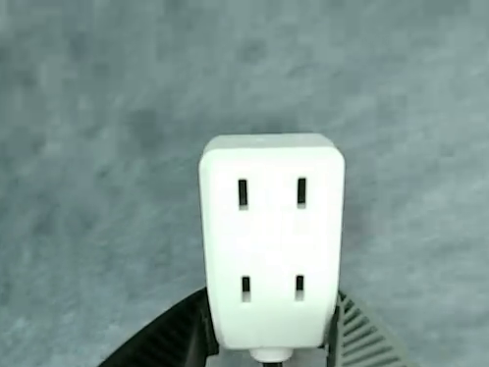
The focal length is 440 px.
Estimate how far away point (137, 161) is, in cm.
11.4
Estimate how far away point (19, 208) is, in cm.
12.2
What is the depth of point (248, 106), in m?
0.106
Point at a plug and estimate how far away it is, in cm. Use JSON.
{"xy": [271, 186], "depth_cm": 9.5}
